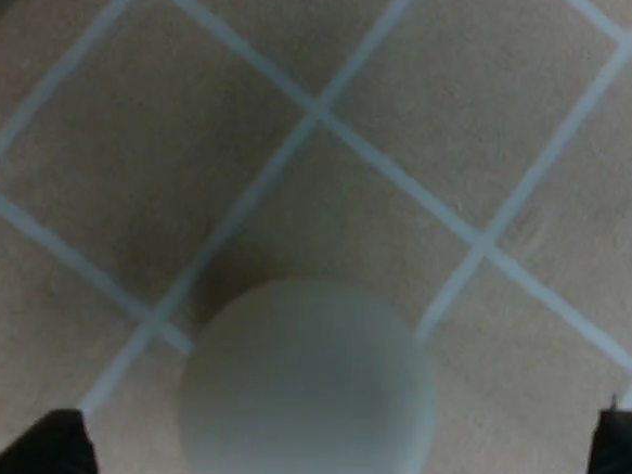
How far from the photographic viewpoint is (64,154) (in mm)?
170

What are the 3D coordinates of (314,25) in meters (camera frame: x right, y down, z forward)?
(0.000, -0.039, 0.180)

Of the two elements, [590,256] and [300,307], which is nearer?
[300,307]

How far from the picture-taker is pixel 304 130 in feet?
0.583

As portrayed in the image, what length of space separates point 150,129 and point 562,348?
0.280 ft

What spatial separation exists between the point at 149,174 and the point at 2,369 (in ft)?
0.135

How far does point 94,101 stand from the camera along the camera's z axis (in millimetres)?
172

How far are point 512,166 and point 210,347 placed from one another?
0.234ft

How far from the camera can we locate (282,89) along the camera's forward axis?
0.178m

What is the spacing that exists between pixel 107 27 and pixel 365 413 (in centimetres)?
8.4

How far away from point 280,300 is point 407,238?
0.131ft

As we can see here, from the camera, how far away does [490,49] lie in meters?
0.185

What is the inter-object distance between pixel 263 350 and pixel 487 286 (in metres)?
0.056

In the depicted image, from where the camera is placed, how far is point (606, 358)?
183 millimetres

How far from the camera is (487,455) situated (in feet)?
0.581

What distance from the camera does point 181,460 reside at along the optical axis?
0.552 feet

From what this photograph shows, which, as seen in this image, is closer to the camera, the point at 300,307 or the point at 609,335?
the point at 300,307

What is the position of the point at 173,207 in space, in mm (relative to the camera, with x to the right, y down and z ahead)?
(-25, -5, 172)

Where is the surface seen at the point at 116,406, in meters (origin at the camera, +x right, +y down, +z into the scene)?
(-0.034, 0.029, 0.167)

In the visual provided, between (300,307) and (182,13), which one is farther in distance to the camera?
(182,13)

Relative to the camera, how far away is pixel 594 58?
0.618 ft
